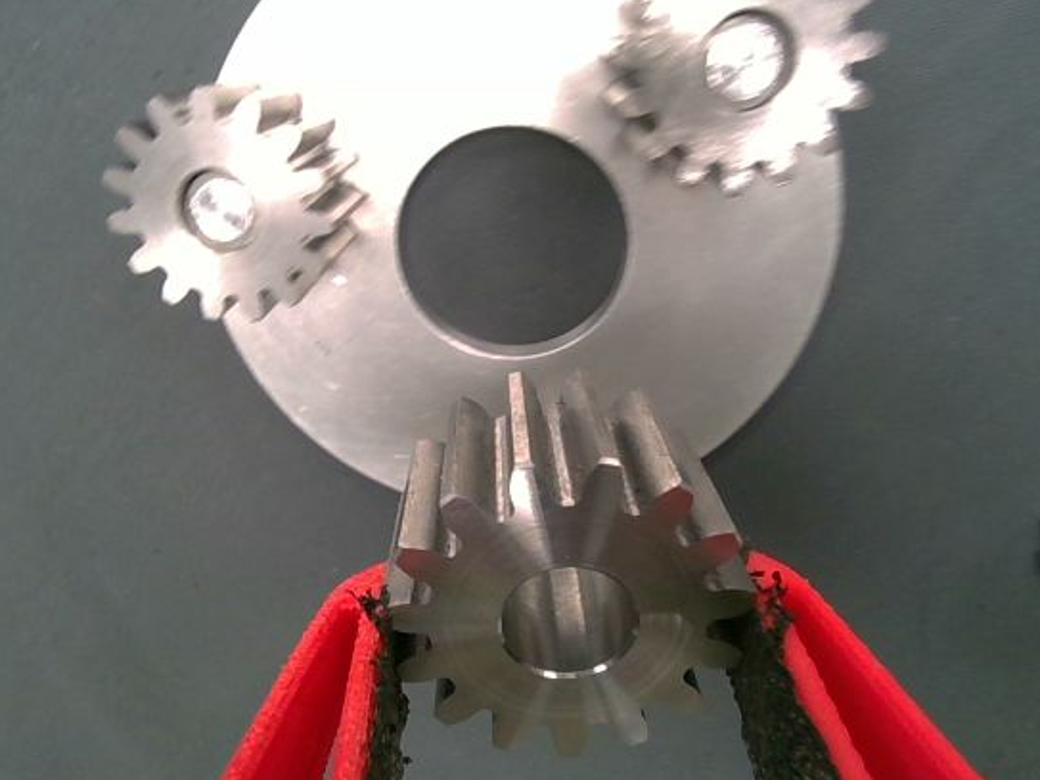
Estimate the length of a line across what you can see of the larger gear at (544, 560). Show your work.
Real size: about 3.9 cm
Endpoints: (396, 541), (751, 588)
Size in the image = sqrt((751 - 396)^2 + (588 - 541)^2) = 358 px
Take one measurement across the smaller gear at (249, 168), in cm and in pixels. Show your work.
Real size: about 4.0 cm
Endpoints: (165, 269), (300, 108)
Size in the image = sqrt((300 - 165)^2 + (269 - 108)^2) = 210 px
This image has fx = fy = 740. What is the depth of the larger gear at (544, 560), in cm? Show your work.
Distance = focal length * real size / size in the image = 740 * 3.9 / 358 = 8.1 cm
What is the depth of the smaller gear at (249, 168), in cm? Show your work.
Distance = focal length * real size / size in the image = 740 * 4.0 / 210 = 14.1 cm
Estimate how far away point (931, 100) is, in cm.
15.0
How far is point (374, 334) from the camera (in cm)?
16.8
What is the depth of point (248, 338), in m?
0.169
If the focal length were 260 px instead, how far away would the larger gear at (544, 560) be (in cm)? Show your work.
Distance = focal length * real size / size in the image = 260 * 3.9 / 358 = 2.8 cm
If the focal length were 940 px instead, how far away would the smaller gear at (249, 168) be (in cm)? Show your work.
Distance = focal length * real size / size in the image = 940 * 4.0 / 210 = 17.9 cm
